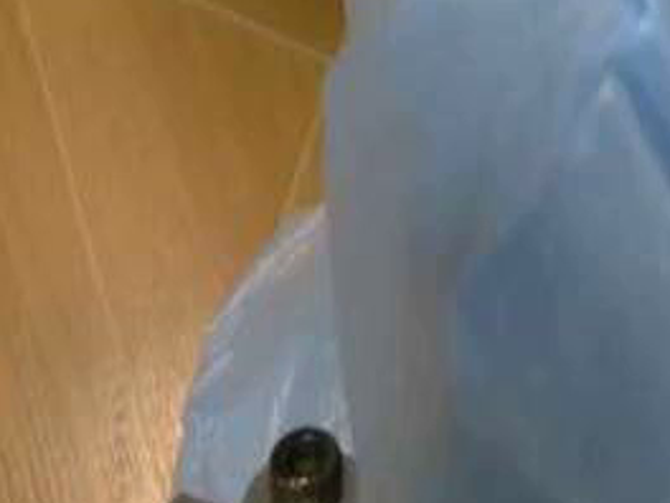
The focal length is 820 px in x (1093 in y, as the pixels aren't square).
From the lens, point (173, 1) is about 478 mm away.
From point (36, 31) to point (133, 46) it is 50 mm.
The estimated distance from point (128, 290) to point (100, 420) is 49 mm.
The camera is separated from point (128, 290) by 433 mm.
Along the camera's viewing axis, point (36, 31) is 472 mm out.
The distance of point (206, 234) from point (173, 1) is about 107 mm.
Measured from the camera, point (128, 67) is 467 mm away.
